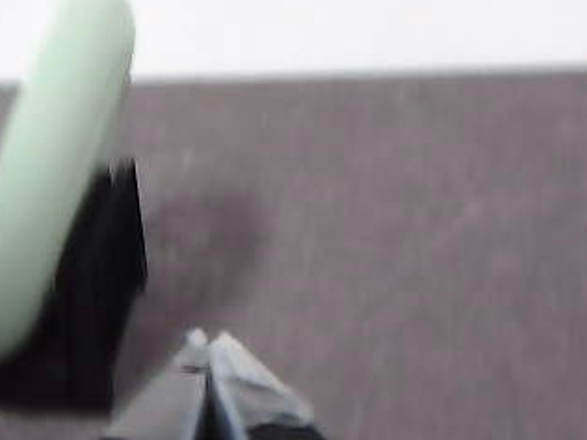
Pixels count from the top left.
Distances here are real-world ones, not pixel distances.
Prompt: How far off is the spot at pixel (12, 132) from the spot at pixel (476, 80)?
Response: approximately 22.3 in

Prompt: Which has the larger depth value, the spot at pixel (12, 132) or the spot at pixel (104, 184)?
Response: the spot at pixel (104, 184)

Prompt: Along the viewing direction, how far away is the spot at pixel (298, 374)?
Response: approximately 16.2 in

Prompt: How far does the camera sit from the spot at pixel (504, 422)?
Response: approximately 15.1 in

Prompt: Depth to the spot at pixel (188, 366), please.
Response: approximately 4.6 in

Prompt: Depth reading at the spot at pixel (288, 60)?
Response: approximately 31.8 in

